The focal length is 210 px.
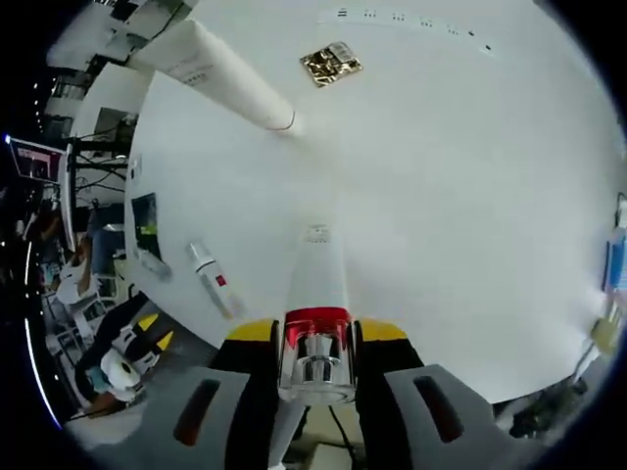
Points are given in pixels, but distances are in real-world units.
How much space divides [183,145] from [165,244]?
0.181 metres

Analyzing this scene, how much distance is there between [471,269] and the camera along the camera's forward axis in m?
0.185

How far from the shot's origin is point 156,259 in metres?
0.307

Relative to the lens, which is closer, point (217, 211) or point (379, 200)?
point (379, 200)

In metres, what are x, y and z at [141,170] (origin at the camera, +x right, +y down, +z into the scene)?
(-0.375, -0.131, 0.317)

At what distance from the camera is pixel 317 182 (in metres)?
0.220

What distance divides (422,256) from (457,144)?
5.14 inches

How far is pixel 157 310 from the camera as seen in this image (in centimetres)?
35.5

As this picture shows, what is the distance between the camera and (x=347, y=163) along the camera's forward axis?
0.685 feet

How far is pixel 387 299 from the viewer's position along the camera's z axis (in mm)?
217

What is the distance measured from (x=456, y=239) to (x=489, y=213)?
54 millimetres

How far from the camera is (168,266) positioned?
0.314 meters

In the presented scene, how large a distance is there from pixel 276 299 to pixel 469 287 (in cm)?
24.2

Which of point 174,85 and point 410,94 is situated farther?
point 174,85

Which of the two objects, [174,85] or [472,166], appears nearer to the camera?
[472,166]

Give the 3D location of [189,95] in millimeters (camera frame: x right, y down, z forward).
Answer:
(-223, -242, 258)

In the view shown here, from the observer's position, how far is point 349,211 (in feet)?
0.707

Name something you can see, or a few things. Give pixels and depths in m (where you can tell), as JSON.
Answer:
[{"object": "held tube", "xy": [318, 279]}, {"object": "gold packet", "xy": [331, 62], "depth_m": 0.193}]
